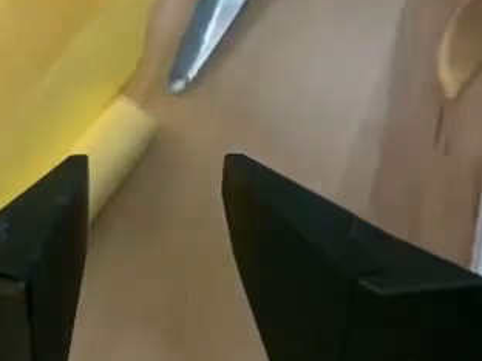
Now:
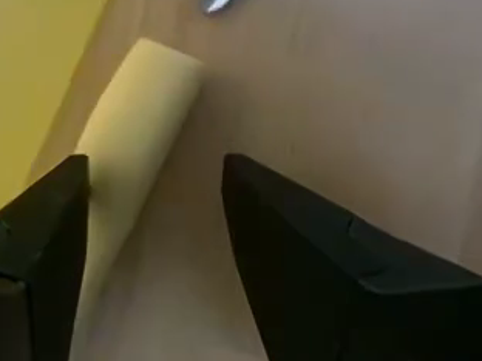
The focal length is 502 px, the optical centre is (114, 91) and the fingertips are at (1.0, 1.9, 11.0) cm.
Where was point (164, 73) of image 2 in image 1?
[130, 123]
